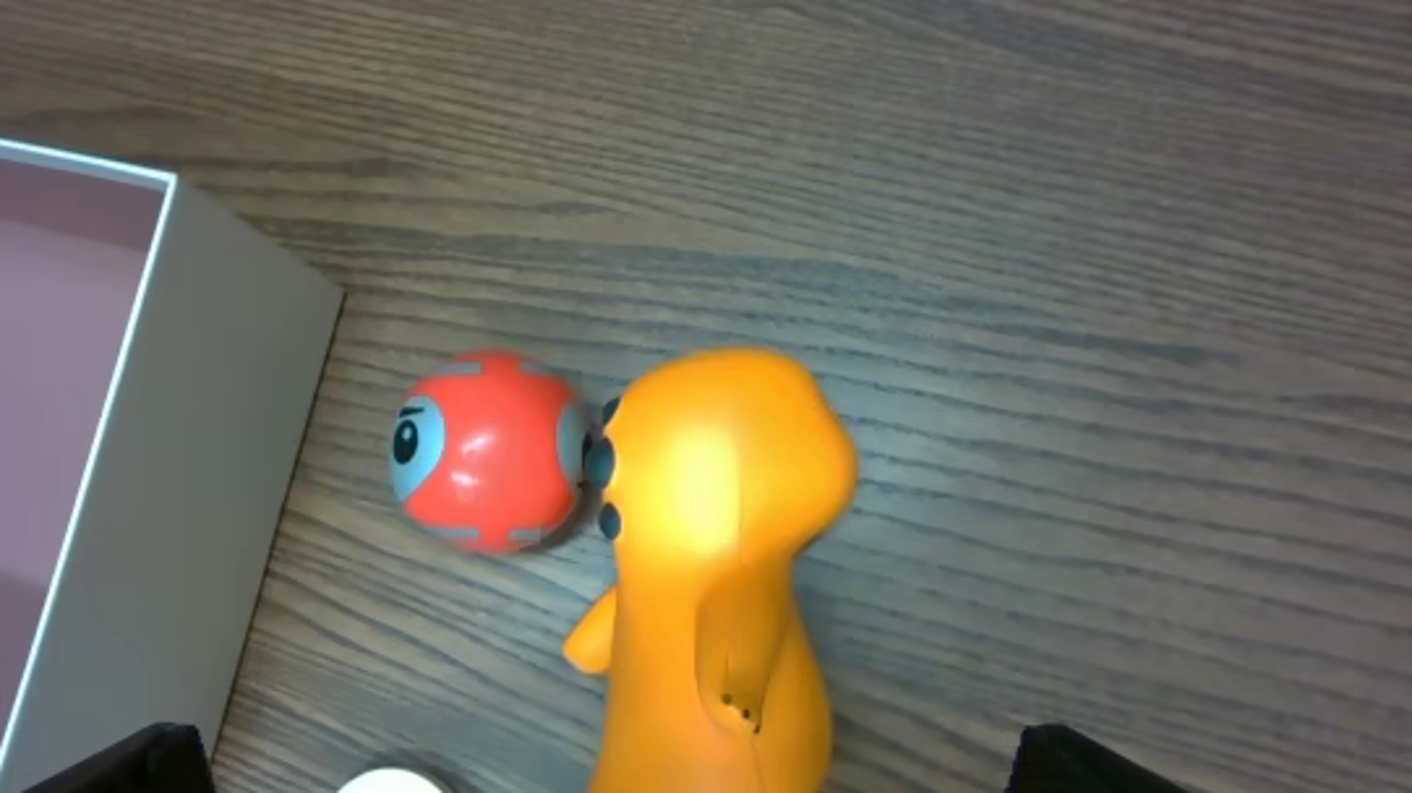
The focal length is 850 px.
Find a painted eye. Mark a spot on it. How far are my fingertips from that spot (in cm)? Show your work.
Where the fingertips would meet: at (593, 776), depth ~ 9.5 cm
Painted eye: at (411, 444), depth ~ 23.0 cm
Ahead = object depth - fingertip depth = 23.0 - 9.5 = 13.5 cm
Right of the fingertips ~ -5.0 cm
Down from the fingertips ~ -4.0 cm
Distance = sqrt(ahead**2 + right**2 + down**2) = sqrt(13.5**2 + (-5.0)**2 + (-4.0)**2) = 14.9 cm
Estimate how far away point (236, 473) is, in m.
0.264
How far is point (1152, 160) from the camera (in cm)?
25.8
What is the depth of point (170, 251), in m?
0.214
